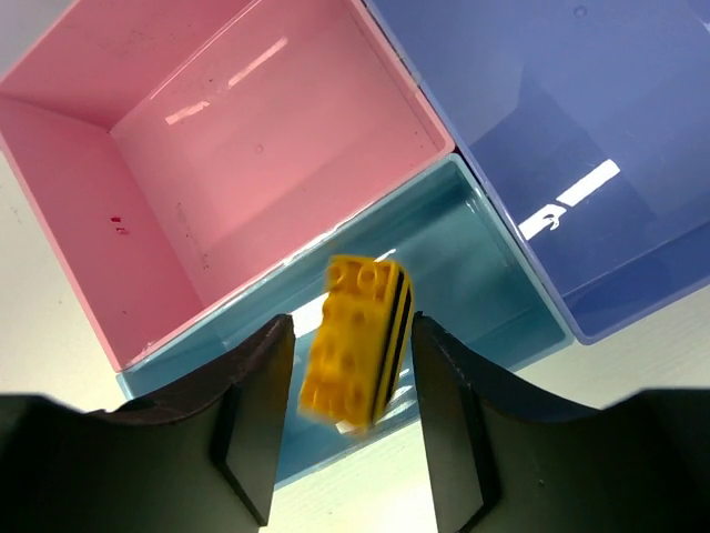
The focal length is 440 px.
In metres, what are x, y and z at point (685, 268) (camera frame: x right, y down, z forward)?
(0.117, 0.001, 0.151)

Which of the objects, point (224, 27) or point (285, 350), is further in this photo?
point (224, 27)

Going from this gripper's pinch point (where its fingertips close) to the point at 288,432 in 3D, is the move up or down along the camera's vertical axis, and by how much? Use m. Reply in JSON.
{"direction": "down", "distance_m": 0.069}

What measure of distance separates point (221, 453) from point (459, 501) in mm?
46

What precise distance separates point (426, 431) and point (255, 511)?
5.0 cm

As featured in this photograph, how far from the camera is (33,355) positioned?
294 mm

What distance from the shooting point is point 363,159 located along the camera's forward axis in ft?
0.735

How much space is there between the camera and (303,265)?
0.178 m

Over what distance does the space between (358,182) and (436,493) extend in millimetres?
155

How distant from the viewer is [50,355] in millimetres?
290

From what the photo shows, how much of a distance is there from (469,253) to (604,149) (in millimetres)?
75

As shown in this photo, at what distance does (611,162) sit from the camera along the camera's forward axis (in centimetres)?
19.4

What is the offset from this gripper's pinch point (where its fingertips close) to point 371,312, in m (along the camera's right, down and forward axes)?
(0.007, -0.004, 0.005)

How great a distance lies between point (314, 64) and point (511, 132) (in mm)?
107

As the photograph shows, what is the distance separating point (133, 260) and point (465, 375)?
192 millimetres

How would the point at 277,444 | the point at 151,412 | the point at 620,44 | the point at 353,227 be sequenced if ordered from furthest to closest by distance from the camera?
the point at 620,44
the point at 353,227
the point at 277,444
the point at 151,412

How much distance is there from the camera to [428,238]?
0.712 feet

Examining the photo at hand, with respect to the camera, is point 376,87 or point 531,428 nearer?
point 531,428

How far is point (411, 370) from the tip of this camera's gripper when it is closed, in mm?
79

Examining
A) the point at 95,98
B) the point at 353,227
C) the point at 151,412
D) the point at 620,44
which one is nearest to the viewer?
the point at 151,412

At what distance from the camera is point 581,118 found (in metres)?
0.197

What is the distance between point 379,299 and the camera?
0.508 feet

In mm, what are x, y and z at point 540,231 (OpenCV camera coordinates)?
(89, -15, 203)

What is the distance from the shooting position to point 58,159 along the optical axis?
217mm

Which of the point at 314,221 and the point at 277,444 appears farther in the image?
the point at 314,221

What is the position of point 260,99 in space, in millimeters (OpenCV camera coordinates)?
(-50, -90, 238)

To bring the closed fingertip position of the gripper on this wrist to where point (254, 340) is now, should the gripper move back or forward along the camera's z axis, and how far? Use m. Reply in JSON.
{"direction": "back", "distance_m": 0.030}
